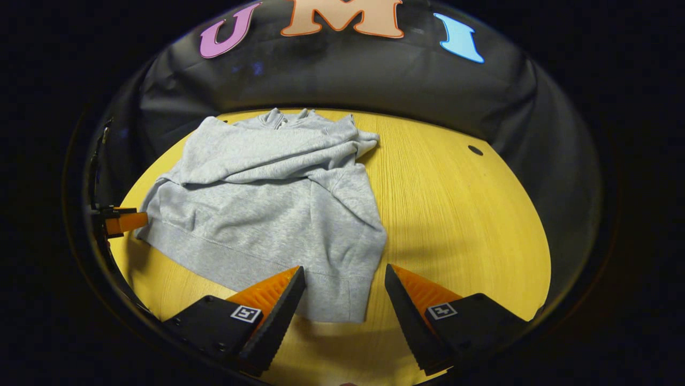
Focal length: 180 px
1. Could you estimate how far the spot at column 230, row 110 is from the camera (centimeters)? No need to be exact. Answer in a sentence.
It's about 51 centimeters away.
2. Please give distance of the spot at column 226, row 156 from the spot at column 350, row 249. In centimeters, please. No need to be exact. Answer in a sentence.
The distance is about 29 centimeters.
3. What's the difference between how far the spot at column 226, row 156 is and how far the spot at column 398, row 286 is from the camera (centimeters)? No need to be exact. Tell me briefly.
Around 16 centimeters, I think.
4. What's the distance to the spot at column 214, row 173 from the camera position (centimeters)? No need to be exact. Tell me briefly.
Estimated at 22 centimeters.
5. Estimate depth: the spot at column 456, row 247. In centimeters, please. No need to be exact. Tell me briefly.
Approximately 19 centimeters.
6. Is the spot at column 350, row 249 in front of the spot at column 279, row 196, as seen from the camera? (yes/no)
yes
